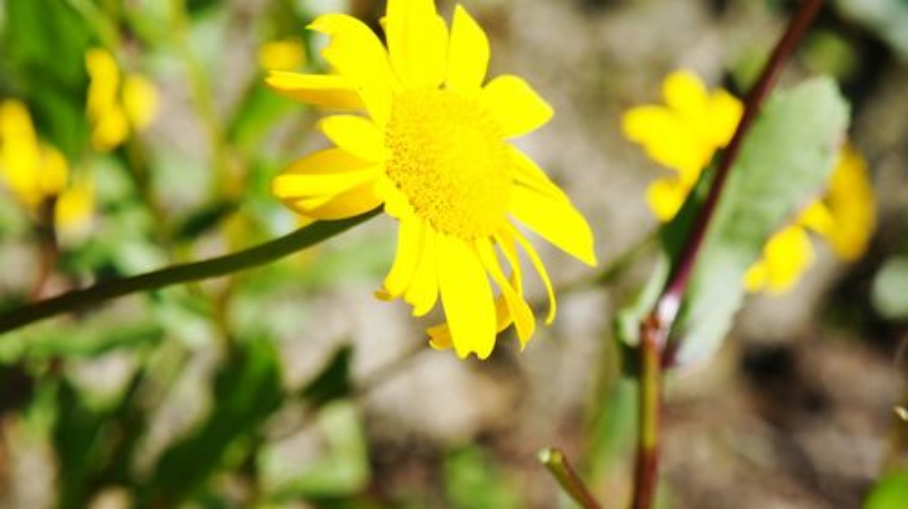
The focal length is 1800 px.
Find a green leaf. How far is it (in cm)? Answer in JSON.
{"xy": [752, 209], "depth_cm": 20.3}
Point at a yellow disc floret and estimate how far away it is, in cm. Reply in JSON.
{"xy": [449, 162], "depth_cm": 16.9}
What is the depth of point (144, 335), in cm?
25.1
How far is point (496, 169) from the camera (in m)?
0.17
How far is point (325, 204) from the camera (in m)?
0.15
